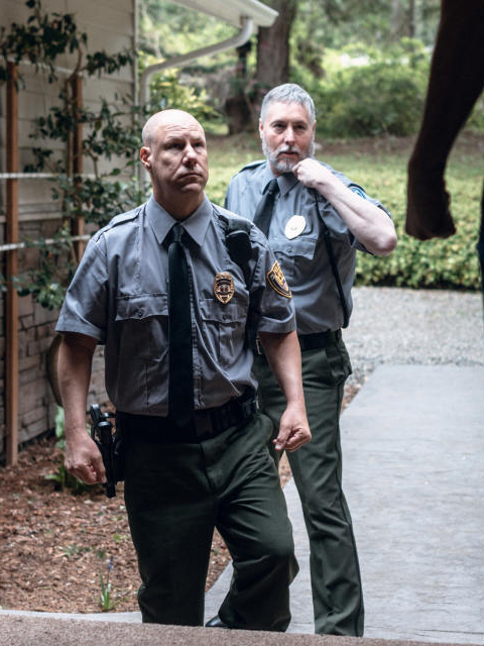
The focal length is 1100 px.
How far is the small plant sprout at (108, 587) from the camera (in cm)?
492.2
